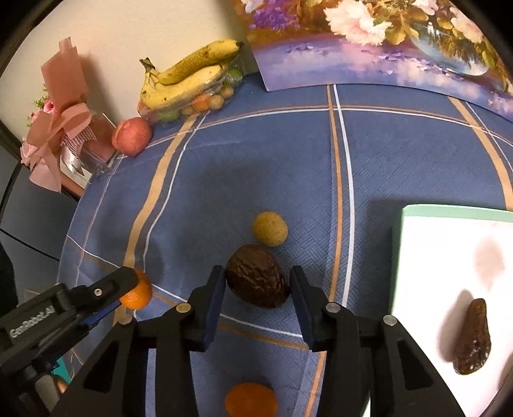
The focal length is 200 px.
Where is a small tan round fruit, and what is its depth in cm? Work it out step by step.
Pixel: (270, 228)
Opposite edges: (257, 215), (283, 242)
Span in the image = sqrt((283 - 257)^2 + (242 - 215)^2) = 37 px
True span: about 2.7 cm
Distance from the camera = focal length * true span / span in the image = 200 * 2.7 / 37 = 14.6 cm
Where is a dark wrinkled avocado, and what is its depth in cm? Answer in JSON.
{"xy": [256, 275], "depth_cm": 11.2}
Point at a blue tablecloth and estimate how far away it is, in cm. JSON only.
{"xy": [288, 160], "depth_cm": 17.5}
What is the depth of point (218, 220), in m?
0.177
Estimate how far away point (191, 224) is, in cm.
18.8
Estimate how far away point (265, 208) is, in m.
0.164
